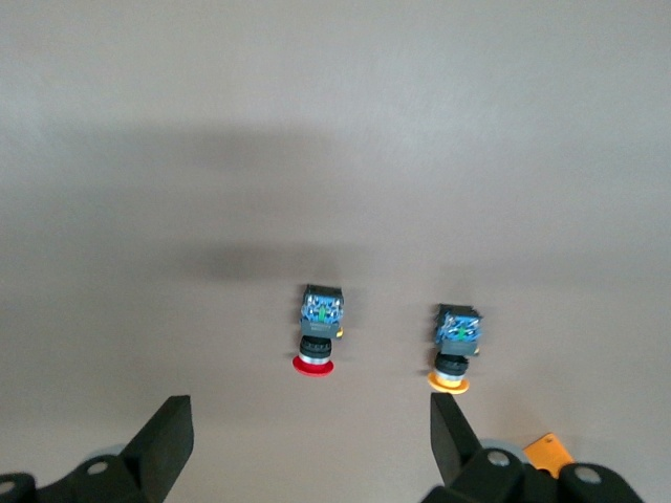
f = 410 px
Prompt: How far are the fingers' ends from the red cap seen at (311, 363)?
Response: 20.1 cm

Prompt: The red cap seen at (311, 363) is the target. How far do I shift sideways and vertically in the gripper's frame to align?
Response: Left 1.1 cm; down 6.1 cm

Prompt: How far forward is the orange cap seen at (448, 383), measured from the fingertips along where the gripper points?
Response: 20.0 cm

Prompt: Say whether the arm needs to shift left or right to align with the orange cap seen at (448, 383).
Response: Right

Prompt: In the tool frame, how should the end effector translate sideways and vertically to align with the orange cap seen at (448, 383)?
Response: Right 11.4 cm; down 8.4 cm

